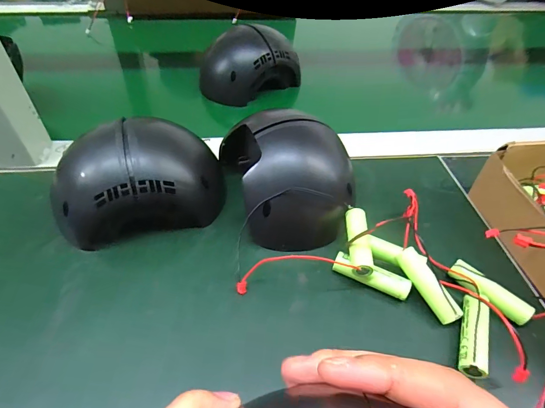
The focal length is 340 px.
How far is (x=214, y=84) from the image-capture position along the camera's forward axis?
0.419 meters

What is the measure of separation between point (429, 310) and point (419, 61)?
839 millimetres

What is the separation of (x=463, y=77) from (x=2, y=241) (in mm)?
914

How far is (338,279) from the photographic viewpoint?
0.239 metres

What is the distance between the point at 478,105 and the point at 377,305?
0.823m

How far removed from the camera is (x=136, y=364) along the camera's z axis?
19.4 cm

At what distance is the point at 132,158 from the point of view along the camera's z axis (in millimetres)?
226

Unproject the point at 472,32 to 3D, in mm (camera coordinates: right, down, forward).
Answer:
(436, -373, 762)

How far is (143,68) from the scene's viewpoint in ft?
2.274

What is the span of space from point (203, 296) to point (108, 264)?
7.3cm

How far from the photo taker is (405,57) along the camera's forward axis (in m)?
0.921

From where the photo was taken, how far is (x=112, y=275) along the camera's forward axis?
0.754 ft

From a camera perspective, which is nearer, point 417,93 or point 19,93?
point 19,93

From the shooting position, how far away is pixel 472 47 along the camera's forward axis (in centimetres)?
76.9

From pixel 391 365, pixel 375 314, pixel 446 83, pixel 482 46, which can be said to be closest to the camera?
pixel 391 365

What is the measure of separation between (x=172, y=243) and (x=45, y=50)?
0.536 m

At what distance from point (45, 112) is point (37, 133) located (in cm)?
36.2

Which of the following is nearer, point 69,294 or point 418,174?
point 69,294

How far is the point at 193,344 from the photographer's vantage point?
0.666 feet

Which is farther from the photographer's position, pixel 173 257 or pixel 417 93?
pixel 417 93

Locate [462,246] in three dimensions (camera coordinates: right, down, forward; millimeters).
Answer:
(145, 32, 266)

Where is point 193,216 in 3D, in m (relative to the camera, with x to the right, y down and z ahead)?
(-0.060, 0.010, 0.256)

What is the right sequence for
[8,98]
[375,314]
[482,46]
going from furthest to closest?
1. [482,46]
2. [8,98]
3. [375,314]
